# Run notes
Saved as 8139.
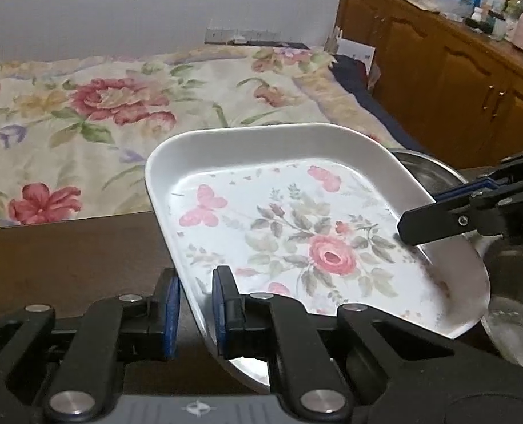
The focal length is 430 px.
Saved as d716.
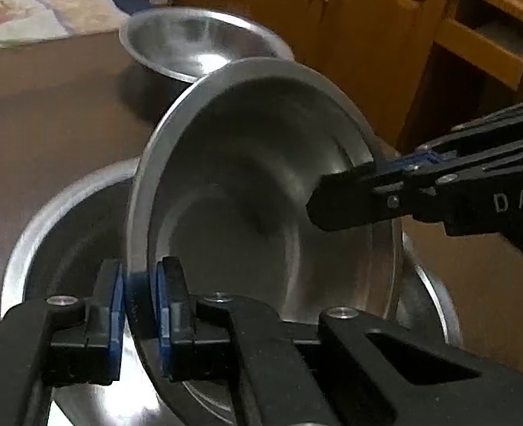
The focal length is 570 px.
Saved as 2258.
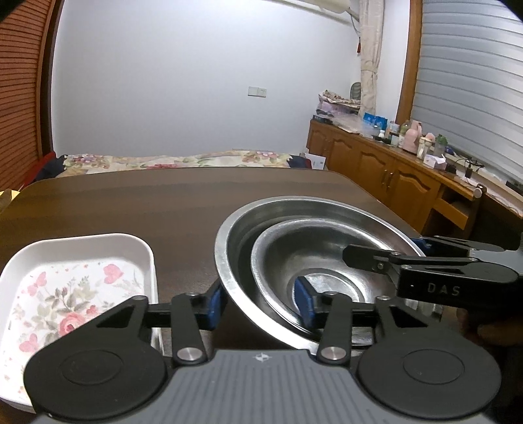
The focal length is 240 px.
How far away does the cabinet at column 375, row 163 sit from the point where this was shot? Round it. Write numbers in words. one hundred forty-eight centimetres
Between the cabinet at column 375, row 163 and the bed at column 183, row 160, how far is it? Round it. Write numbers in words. one hundred twenty-two centimetres
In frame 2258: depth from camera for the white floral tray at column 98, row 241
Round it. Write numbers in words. eighteen centimetres
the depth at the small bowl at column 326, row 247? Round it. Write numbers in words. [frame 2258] twenty-one centimetres
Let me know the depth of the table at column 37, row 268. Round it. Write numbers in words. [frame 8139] twenty-eight centimetres
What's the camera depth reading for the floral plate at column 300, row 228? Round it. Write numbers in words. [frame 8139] twenty-two centimetres
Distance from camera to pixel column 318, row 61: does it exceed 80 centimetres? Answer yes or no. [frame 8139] yes
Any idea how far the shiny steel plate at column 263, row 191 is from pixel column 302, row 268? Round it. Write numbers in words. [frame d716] three centimetres
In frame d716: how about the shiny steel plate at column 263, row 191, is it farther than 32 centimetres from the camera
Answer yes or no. no
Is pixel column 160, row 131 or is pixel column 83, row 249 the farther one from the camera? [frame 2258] pixel column 160, row 131
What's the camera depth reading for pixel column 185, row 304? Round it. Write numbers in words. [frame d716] eleven centimetres
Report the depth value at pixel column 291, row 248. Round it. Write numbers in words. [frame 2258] twenty centimetres
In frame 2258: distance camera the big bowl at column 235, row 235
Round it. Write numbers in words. seventeen centimetres
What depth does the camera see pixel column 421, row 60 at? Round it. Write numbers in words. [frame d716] one hundred thirty-four centimetres
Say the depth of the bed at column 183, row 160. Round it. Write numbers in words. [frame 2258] one hundred thirty-two centimetres
